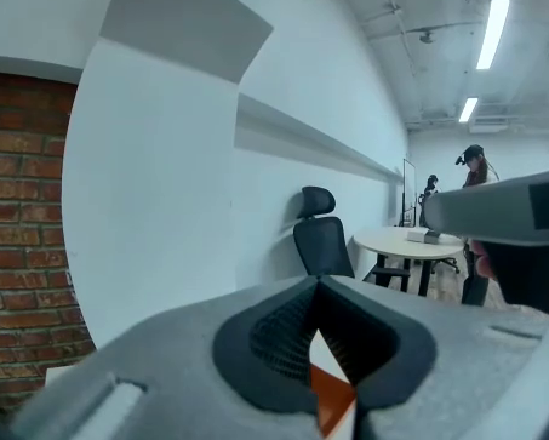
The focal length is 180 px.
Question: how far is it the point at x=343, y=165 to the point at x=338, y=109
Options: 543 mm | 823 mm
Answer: 543 mm

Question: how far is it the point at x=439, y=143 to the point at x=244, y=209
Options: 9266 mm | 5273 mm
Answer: 5273 mm

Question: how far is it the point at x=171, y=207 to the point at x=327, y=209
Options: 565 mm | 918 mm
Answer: 918 mm

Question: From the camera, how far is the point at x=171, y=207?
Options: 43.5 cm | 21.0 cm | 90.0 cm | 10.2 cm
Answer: 43.5 cm

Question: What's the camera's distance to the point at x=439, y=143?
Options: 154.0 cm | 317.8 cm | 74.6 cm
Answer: 317.8 cm

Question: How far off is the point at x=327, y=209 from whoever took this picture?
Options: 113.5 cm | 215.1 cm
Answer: 113.5 cm

